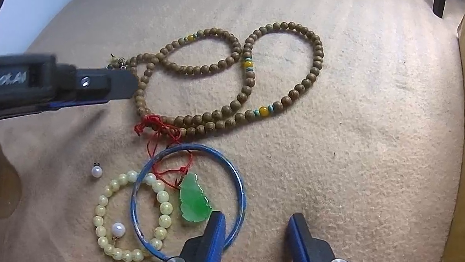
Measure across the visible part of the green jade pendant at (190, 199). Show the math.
Actual size ≈ 1.5 cm
Edge pixels: (180, 203), (204, 194)
Size in the image = √((204 - 180)² + (203 - 194)²) = 26 px
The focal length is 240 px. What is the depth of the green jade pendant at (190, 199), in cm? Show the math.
Depth = focal length × actual size / size in the image = 240 × 1.5 / 26 = 13.8 cm
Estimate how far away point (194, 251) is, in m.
0.088
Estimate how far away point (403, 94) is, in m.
0.146
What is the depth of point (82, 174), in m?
0.156
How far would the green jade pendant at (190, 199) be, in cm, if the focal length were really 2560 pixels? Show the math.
Depth = focal length × actual size / size in the image = 2560 × 1.5 / 26 = 147.7 cm
